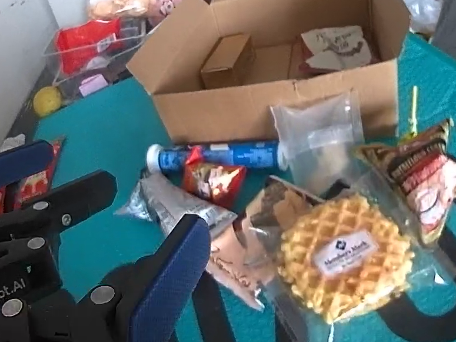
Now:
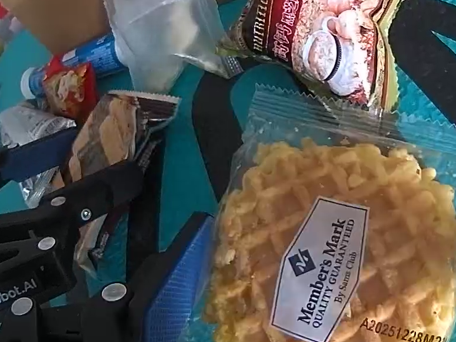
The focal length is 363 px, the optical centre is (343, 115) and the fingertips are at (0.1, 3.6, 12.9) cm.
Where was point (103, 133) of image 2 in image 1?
[277, 210]
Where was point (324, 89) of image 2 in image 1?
[416, 216]
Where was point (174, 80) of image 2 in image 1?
[326, 190]
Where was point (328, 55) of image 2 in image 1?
[429, 202]
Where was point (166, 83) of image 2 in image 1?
[321, 190]
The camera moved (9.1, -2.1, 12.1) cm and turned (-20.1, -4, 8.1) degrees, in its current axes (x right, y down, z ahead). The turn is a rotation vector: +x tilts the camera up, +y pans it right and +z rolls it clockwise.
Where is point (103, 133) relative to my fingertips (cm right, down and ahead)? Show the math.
Match in image 1: (277, 210)
Lens distortion: too large to triangulate
Depth by eye ~ 15.8 cm
Right of the camera ~ -12.4 cm
Down from the camera ~ 0.9 cm
Offset = (right, down, depth) - fingertips = (-12.4, 0.9, 15.8) - (0.1, 3.6, 12.9) = (-12.5, -2.7, 2.9) cm
Would the fingertips close on that exact spot? no
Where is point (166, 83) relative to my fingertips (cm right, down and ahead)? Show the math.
Match in image 1: (321, 190)
Lens distortion: too large to triangulate
Depth by eye ~ 18.5 cm
Right of the camera ~ -9.9 cm
Down from the camera ~ -1.8 cm
Offset = (right, down, depth) - fingertips = (-9.9, -1.8, 18.5) - (0.1, 3.6, 12.9) = (-10.0, -5.4, 5.6) cm
Would the fingertips close on that exact spot? no
